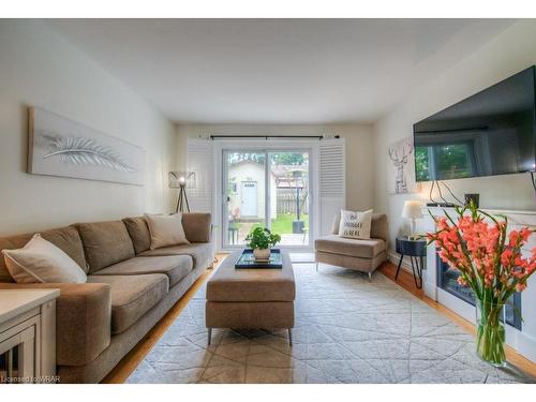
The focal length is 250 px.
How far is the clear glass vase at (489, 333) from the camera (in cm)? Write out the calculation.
Edges: (491, 304), (492, 364)
Physical span: about 35.0 cm
Apparent span = sqrt((492 - 491)^2 + (364 - 304)^2) = 60 px
Depth = focal length * physical span / apparent span = 250 * 35.0 / 60 = 145.8 cm
